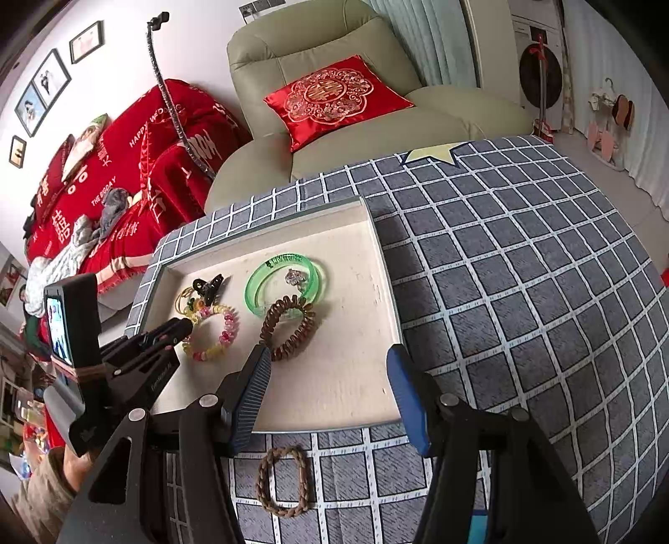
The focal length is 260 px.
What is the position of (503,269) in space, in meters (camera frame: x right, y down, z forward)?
(0.158, -0.015, 0.193)

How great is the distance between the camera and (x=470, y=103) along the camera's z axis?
0.53 meters

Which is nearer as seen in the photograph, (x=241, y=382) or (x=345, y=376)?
(x=241, y=382)

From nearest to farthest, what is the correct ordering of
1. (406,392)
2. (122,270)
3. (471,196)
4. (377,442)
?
(406,392) → (377,442) → (471,196) → (122,270)

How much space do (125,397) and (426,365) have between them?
216mm

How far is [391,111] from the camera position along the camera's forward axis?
2.073ft

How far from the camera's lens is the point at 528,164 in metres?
0.25

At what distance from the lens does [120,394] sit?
0.12 m

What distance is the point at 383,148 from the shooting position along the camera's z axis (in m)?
0.54

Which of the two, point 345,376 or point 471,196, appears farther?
point 471,196

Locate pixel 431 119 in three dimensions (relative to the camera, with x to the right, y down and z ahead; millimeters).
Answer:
(282, -451, 548)

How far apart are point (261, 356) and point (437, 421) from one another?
0.252ft

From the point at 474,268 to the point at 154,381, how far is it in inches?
10.87

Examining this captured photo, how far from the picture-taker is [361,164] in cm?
35.4

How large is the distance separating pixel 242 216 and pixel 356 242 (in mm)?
208

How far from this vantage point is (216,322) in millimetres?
259

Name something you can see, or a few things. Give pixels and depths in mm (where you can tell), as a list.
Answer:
- grey checked cloth [501, 293]: 182 mm
- bracelet [228, 330]
- brown braided ring [285, 481]

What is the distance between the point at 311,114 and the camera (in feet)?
2.21
